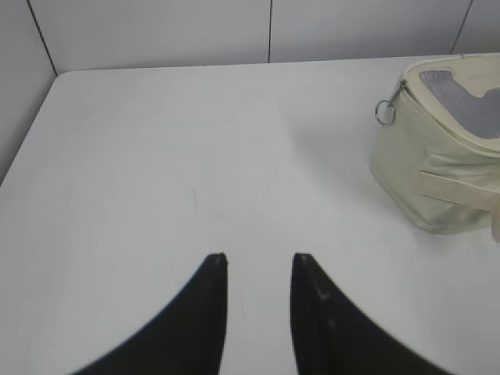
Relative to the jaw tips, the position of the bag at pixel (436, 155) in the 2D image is higher.
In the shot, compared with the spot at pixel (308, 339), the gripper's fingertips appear higher.
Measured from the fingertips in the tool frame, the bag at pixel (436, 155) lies 17 cm right, 4 cm down and 25 cm forward.
